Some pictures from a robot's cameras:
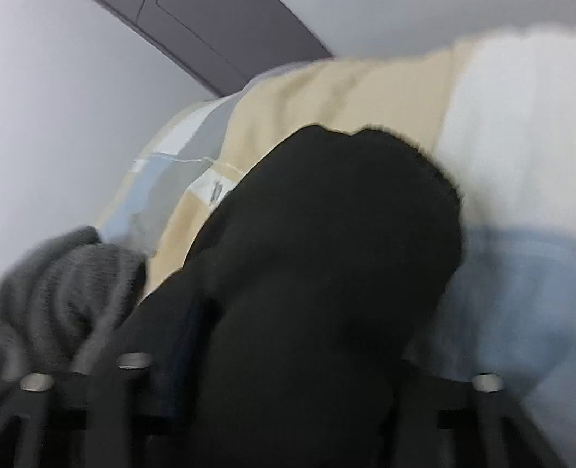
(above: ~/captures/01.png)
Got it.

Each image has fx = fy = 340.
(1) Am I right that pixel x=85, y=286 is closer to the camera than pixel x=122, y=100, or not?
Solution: Yes.
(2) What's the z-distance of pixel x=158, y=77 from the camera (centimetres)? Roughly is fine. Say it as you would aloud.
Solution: One hundred forty-two centimetres.
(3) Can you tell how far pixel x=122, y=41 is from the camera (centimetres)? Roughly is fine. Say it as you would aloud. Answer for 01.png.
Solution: One hundred twenty-eight centimetres.
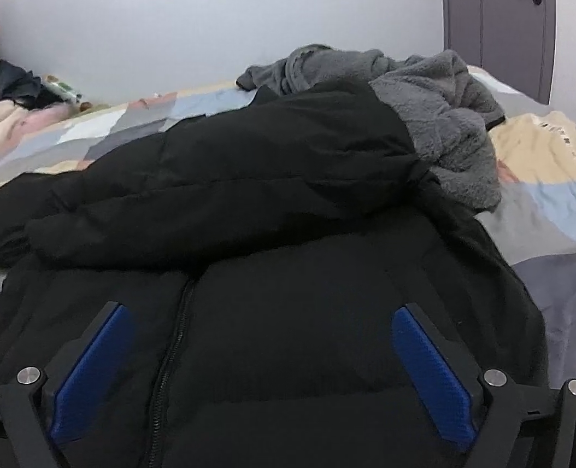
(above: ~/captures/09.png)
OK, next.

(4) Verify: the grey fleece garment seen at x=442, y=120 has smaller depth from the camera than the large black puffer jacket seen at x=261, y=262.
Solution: No.
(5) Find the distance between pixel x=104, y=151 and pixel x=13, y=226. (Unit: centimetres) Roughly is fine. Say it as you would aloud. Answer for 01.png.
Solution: Sixty centimetres.
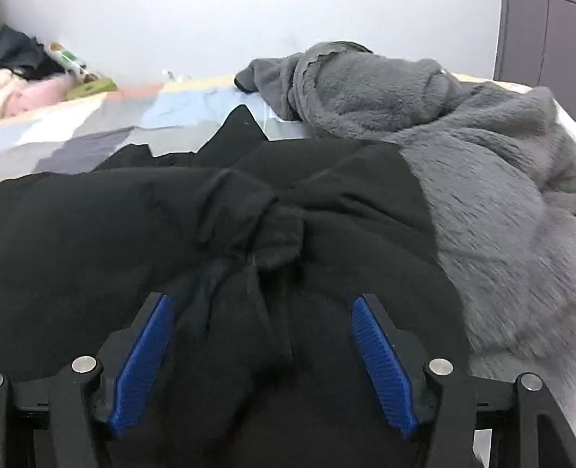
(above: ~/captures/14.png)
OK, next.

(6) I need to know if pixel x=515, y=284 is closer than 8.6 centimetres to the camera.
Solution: No.
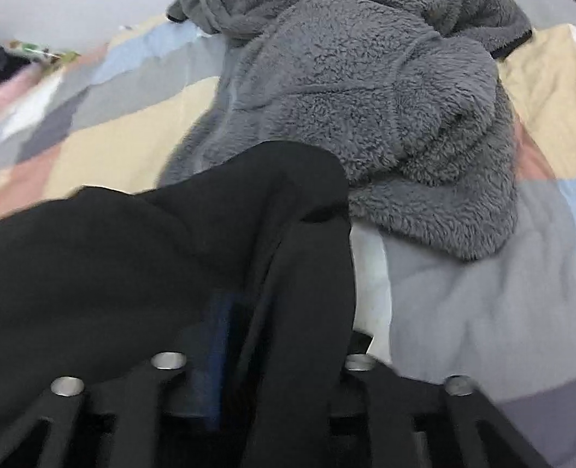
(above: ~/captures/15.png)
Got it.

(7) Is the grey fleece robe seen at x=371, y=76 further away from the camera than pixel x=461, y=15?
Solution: No.
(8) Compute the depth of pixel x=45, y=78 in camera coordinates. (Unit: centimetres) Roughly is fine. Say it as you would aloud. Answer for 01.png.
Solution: One hundred thirteen centimetres.
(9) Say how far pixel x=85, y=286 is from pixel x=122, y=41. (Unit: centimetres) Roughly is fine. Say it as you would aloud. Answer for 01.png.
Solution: One hundred fifty-four centimetres.
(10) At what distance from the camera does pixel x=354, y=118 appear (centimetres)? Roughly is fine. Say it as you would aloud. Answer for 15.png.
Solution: Twenty-two centimetres.
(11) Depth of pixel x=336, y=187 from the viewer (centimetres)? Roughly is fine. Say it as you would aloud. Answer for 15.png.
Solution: Sixteen centimetres.
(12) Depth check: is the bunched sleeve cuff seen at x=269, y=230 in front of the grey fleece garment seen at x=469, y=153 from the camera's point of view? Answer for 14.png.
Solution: Yes.
